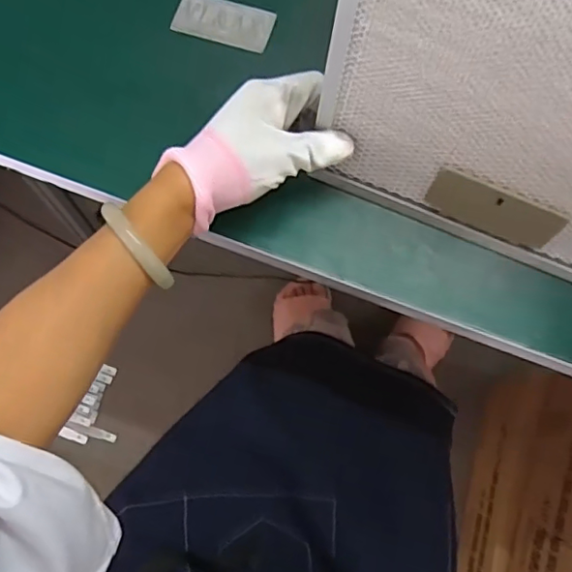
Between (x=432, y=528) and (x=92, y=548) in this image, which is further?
(x=432, y=528)

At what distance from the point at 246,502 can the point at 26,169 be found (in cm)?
33.6

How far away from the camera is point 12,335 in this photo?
1.001 ft

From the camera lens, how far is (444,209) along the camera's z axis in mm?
410

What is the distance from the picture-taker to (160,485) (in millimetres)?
501

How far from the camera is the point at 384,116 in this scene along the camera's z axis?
14.25 inches

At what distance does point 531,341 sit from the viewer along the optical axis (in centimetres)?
41.6

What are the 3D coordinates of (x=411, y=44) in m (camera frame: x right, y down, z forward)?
(0.067, -0.130, 0.315)

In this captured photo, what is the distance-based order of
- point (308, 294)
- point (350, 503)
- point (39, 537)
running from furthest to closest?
point (308, 294), point (350, 503), point (39, 537)

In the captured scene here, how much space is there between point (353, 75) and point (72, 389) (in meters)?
0.25

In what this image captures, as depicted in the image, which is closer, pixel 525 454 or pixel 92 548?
pixel 92 548

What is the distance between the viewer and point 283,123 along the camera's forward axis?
37.3 centimetres

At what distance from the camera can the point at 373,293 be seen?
0.41 metres

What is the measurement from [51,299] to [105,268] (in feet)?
0.11

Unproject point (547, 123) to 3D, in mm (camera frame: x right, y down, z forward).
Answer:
(143, -89, 321)

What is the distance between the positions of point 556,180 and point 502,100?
0.06m

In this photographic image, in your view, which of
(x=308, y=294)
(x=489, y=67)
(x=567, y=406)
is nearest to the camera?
(x=489, y=67)

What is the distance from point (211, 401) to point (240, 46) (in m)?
0.32

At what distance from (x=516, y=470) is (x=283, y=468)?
542mm

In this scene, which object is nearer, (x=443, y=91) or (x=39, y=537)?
(x=39, y=537)

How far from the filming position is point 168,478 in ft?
1.66

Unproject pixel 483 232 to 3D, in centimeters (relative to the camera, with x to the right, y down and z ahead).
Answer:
(13.9, -3.7, 41.1)

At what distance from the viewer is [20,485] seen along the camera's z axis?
10.62 inches
